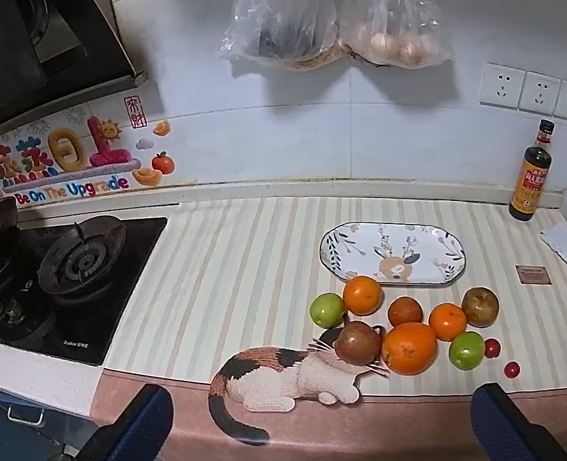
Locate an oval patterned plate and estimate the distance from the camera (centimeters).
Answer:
[393, 254], 66.5 centimeters

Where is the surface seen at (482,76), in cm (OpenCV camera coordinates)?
(37.2, -31.6, 58.1)

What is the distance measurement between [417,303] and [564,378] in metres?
0.29

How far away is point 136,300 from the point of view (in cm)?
67.1

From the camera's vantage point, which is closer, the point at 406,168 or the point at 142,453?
the point at 142,453

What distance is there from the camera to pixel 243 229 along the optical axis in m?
0.79

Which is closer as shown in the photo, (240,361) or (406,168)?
(240,361)

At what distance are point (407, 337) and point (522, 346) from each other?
22.9 centimetres

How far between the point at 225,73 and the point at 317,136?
9.21 inches

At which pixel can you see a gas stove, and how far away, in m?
(74,280), 0.709 m

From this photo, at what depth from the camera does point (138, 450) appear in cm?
8.5

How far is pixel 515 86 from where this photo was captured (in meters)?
0.57

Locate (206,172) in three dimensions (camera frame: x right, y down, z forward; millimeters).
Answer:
(-185, -141, 847)

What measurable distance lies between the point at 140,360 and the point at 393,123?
0.66 m

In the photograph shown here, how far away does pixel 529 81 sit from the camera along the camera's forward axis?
554 millimetres

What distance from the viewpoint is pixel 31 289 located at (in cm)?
73.7

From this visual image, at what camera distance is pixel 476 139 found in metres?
0.68

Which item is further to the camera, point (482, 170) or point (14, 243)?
point (14, 243)

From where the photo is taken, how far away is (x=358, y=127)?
0.72 metres
